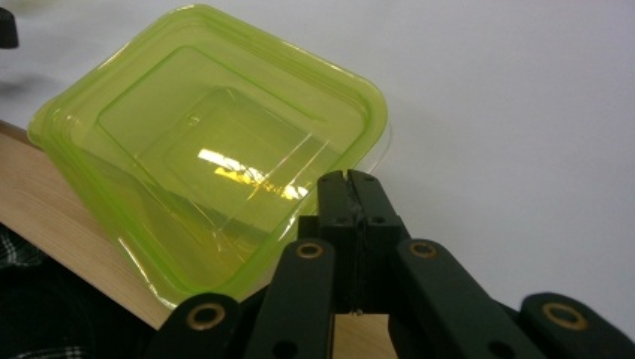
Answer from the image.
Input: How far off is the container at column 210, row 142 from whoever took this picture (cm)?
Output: Relative to the camera, the container at column 210, row 142 sits at a depth of 20.1 cm.
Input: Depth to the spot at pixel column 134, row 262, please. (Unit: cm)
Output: Measured from the camera, the spot at pixel column 134, row 262 is 17.4 cm away.
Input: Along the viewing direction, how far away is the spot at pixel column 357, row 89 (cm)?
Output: The spot at pixel column 357, row 89 lies at roughly 20.0 cm from the camera.
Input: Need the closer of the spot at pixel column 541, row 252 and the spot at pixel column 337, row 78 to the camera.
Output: From the camera's viewpoint, the closer of the spot at pixel column 541, row 252 and the spot at pixel column 337, row 78 is the spot at pixel column 541, row 252.
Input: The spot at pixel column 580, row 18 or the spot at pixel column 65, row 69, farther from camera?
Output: Given the spot at pixel column 580, row 18 and the spot at pixel column 65, row 69, the farther one from the lens is the spot at pixel column 65, row 69.
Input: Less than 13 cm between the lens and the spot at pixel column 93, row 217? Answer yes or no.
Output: No
